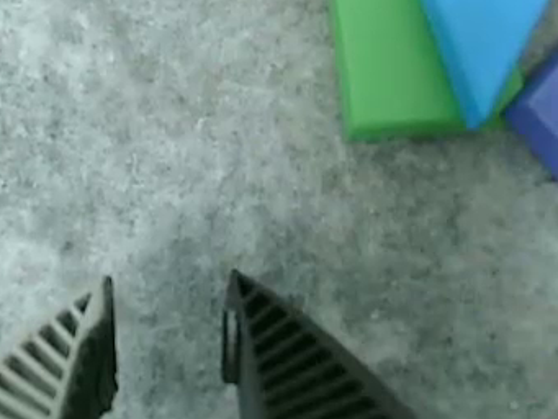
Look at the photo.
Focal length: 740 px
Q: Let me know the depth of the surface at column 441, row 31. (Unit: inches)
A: Around 5.6 in
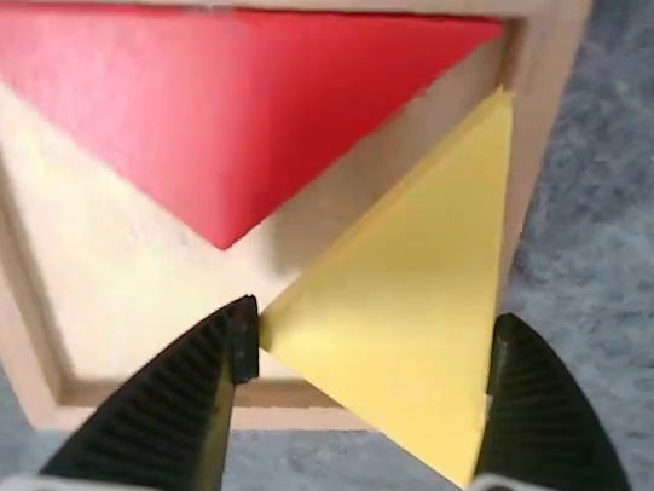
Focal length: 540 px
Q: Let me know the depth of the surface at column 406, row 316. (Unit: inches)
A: Around 4.4 in
